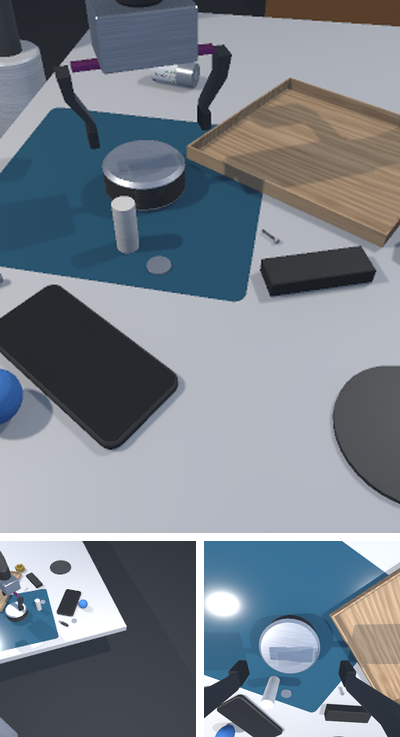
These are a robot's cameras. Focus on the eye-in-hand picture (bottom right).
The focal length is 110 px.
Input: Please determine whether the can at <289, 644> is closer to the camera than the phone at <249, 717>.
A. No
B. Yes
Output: B
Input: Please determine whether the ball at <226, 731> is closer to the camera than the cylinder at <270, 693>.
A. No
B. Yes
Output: A
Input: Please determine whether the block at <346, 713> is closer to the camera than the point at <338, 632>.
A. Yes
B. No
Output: B
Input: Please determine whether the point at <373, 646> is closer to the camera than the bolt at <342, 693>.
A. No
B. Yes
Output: B
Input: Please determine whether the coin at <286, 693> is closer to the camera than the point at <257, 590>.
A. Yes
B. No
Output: B
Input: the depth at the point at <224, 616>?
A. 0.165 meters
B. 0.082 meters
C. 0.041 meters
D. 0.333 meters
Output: A
